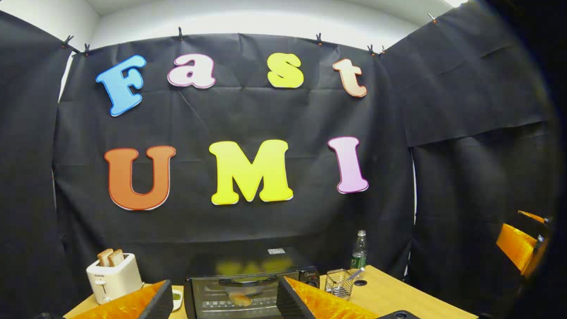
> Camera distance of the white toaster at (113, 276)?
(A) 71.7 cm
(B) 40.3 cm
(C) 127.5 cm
B
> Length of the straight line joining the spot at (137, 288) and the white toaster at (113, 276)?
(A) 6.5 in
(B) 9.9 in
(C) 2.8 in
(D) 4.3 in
A
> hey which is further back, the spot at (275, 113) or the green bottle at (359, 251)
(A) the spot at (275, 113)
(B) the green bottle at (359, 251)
A
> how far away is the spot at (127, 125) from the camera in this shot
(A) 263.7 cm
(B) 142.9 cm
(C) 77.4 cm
C
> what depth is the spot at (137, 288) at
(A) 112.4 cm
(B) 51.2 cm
B
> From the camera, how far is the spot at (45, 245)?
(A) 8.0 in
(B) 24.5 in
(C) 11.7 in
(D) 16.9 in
D
